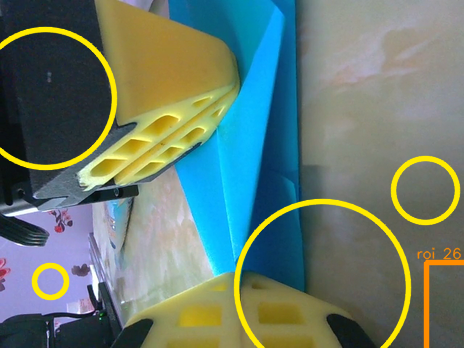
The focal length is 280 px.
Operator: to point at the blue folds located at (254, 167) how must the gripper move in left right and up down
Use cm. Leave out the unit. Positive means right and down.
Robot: 0.5, -3.7
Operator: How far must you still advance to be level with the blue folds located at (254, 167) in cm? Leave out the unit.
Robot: 1.2
